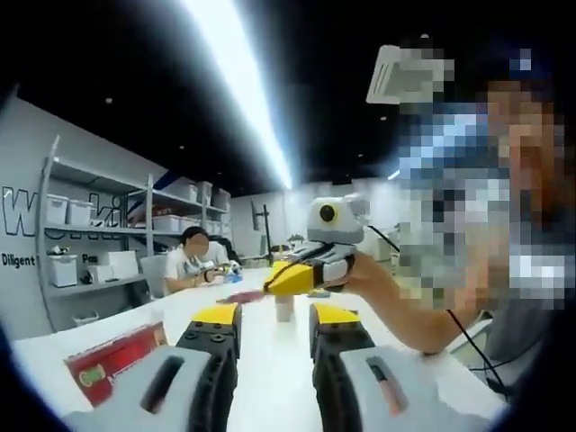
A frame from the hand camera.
Seen from the camera, which is farther off, the surface at <377, 124> or the surface at <229, 145>?
the surface at <229, 145>
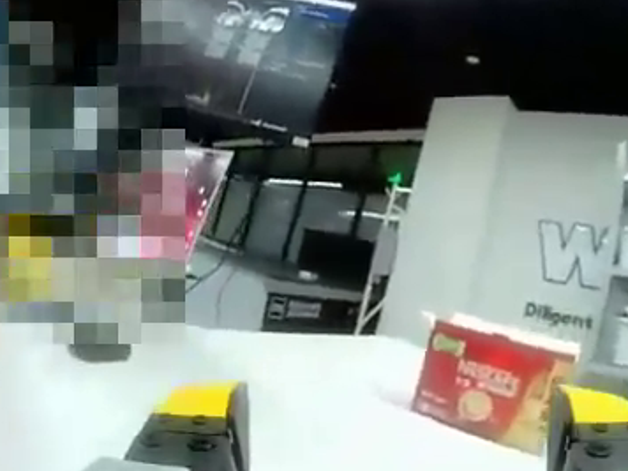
Seen from the camera, which is farther off, the surface at <106, 403> or the surface at <426, 272>?
the surface at <426, 272>
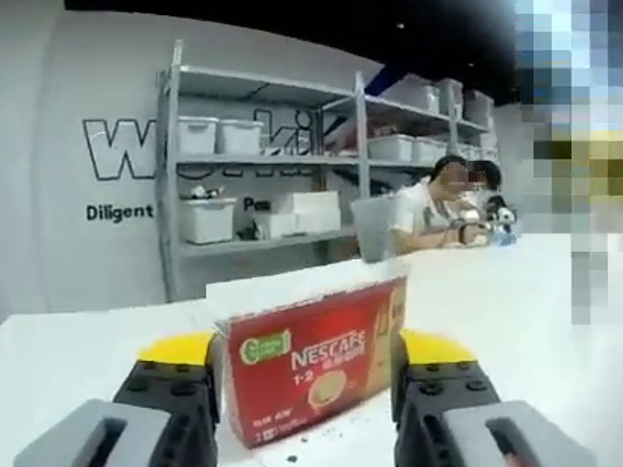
Seen from the camera, which is farther off, the surface at <496, 149> or the surface at <493, 44>?
the surface at <496, 149>
